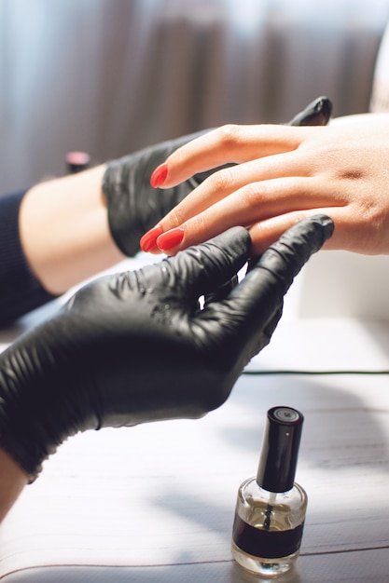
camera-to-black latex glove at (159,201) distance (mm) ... 608
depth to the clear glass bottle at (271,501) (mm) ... 429
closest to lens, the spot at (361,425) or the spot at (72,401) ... spot at (72,401)
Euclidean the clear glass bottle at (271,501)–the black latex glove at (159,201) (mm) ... 246
